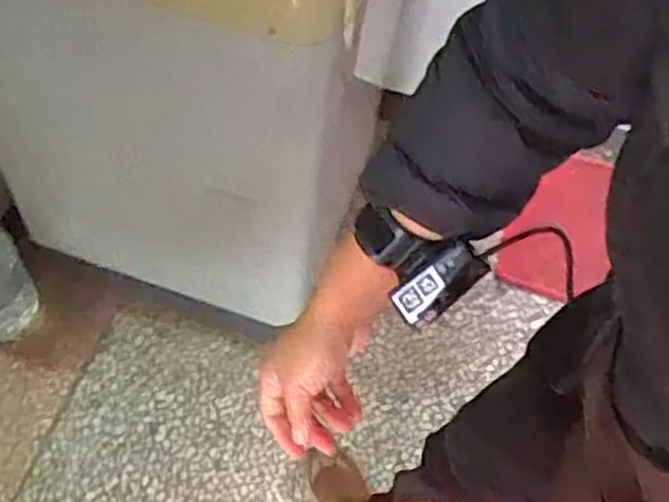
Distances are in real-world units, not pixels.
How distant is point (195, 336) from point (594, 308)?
875mm

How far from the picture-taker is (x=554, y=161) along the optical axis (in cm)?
52.4

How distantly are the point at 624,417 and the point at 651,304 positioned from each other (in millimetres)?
106

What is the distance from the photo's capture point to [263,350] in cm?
144.3

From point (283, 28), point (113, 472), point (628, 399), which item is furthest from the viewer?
point (113, 472)

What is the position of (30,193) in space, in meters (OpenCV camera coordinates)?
(-0.499, -0.095, 1.217)

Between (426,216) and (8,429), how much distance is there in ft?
3.427

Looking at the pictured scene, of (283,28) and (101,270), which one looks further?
(101,270)

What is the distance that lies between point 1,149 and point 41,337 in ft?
1.263

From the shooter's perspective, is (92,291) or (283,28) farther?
(92,291)

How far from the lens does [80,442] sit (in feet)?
4.292

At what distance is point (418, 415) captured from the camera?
1.412 meters

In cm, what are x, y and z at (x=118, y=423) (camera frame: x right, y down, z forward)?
(-38.6, 30.7, 132.9)

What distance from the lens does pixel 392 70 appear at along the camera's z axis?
1.396m

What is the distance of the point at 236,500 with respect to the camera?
1299 mm

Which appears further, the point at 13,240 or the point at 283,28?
the point at 13,240

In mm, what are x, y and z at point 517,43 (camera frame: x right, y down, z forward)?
(106, -121, 464)

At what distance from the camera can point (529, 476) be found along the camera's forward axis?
83.7 centimetres

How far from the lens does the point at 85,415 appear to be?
133.3 centimetres

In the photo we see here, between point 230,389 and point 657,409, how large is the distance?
44.20 inches

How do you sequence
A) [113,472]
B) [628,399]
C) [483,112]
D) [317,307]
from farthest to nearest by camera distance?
[113,472] > [317,307] > [483,112] > [628,399]

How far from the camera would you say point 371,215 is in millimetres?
571

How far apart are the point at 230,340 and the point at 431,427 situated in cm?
40.5
